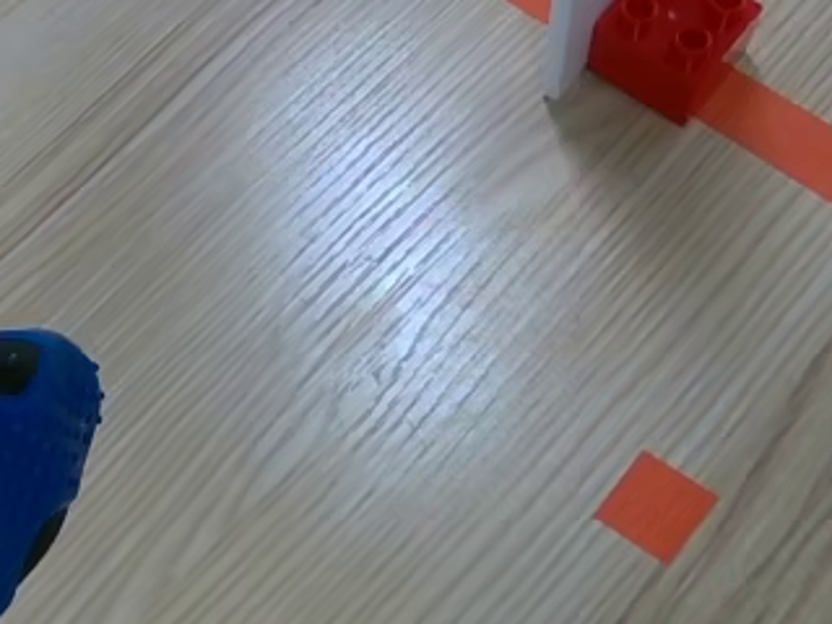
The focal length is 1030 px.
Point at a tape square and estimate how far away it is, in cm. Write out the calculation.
Position in the image: (653, 503)
Edges: (618, 482), (694, 531)
Apparent size = √((694 - 618)² + (531 - 482)²) = 90 px
Real size ≈ 2.0 cm
Distance from the camera = focal length · real size / apparent size = 1030 · 2.0 / 90 = 22.9 cm
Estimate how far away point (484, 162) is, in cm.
26.6
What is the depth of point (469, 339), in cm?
24.7
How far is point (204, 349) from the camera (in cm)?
25.3
